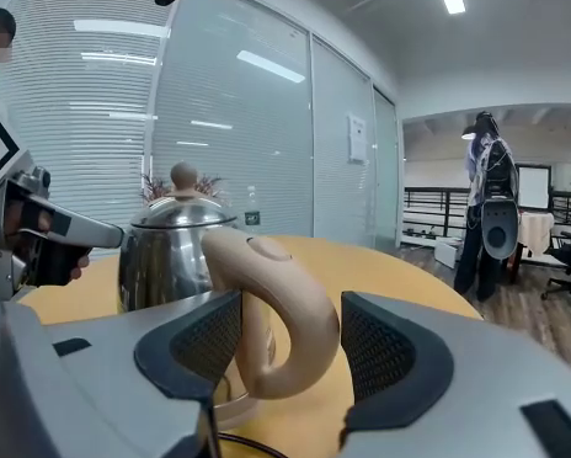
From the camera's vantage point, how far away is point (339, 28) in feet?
4.10

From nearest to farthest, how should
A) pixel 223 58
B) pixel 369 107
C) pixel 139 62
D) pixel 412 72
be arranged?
1. pixel 139 62
2. pixel 223 58
3. pixel 369 107
4. pixel 412 72

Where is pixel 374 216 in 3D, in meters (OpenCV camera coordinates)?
(1.084, -0.136, 2.127)

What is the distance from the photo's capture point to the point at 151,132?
674mm

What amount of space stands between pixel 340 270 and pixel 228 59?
1212 mm

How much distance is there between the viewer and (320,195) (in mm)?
1435

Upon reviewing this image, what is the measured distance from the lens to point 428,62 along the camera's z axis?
5.650ft

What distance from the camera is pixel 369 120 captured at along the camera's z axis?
177.2cm

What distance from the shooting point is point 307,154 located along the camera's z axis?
1.28 meters

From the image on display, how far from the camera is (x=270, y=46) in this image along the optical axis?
0.90 m

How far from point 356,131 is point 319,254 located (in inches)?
60.82

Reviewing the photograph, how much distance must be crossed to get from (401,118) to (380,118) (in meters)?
0.79

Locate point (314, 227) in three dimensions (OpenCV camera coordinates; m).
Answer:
(0.227, -0.012, 1.453)

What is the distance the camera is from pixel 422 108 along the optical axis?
6.769 feet

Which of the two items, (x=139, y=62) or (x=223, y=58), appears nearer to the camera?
(x=139, y=62)

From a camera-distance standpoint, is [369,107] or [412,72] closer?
[369,107]

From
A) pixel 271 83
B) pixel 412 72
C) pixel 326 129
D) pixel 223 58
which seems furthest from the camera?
pixel 412 72

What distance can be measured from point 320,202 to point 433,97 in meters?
2.62

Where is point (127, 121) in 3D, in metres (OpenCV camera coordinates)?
(-0.721, -0.454, 0.596)

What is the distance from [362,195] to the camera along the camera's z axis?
72.94 inches

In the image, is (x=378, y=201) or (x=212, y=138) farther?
(x=378, y=201)

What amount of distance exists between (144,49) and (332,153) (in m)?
1.47

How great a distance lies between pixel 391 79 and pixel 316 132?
221.9 cm
